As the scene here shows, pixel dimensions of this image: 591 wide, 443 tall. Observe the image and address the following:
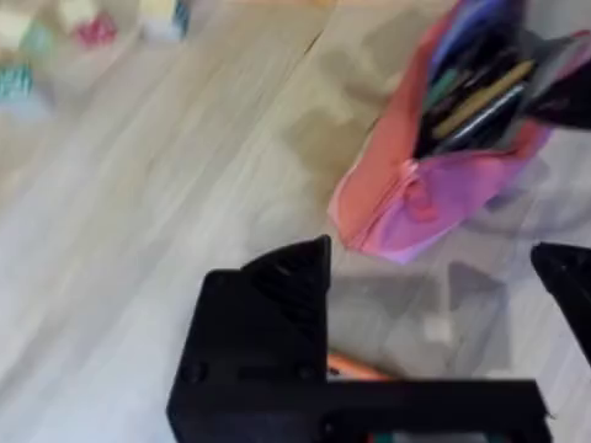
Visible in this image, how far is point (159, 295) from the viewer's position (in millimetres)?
351

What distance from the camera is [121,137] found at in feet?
1.270

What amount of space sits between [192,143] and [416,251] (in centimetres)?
20.3

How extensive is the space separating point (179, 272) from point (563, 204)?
0.311 meters

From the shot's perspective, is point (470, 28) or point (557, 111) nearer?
point (557, 111)

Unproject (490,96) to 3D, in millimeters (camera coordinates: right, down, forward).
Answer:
(148, -95, 331)

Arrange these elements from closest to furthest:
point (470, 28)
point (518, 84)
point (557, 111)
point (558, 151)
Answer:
point (557, 111), point (470, 28), point (518, 84), point (558, 151)

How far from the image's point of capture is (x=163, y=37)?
0.403 meters

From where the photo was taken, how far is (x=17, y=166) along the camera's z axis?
387mm

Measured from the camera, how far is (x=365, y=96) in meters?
0.382

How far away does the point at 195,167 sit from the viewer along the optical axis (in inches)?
14.80

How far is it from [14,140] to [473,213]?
1.258 feet

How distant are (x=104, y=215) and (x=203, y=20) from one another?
0.194 metres

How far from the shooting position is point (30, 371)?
34.3cm

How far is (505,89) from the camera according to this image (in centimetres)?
33.2

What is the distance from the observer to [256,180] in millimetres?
369

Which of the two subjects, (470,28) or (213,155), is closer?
(470,28)

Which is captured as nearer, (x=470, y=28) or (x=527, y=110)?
(x=527, y=110)

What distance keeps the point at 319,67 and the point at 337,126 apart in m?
0.058

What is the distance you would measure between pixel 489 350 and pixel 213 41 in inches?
13.59

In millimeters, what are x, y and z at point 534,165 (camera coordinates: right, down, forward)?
(198, -46, 358)

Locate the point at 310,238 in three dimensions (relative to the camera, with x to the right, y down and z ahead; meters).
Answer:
(0.013, 0.013, 0.355)

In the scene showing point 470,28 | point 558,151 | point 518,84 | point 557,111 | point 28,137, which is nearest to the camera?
point 557,111
